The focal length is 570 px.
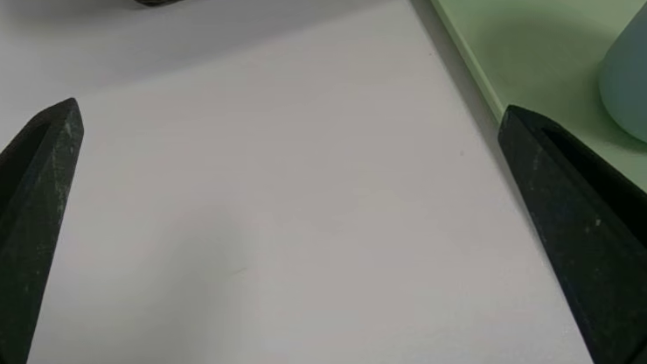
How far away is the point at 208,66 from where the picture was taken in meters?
0.31

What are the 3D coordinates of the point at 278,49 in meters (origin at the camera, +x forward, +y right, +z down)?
(0.318, -0.027, -0.076)

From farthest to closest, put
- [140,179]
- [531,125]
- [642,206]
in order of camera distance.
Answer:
[140,179] > [531,125] > [642,206]

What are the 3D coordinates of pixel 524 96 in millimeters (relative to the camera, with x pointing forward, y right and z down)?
(311, 104, -46)

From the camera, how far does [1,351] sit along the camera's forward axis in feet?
0.25

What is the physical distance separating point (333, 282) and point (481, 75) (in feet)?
0.43

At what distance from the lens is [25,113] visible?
11.66 inches

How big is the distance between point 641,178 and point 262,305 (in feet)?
0.64

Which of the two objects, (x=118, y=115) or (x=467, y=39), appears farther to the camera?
(x=467, y=39)

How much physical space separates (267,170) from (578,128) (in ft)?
0.52

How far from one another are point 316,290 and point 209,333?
0.05 metres

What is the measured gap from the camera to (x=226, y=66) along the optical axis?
0.31 meters

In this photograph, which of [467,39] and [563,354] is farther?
[467,39]

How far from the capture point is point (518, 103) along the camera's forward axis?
0.31 m

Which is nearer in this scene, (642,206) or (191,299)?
(642,206)

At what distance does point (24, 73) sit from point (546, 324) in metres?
0.30

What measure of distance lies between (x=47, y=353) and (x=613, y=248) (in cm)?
24.3

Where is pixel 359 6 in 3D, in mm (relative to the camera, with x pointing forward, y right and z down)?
(333, 20, -104)

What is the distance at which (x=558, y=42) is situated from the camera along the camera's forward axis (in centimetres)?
32.5

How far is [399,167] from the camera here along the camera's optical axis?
0.966 ft

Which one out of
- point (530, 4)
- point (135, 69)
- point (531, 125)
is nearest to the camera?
point (531, 125)

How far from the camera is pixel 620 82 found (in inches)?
11.21

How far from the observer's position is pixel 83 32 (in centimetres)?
31.8
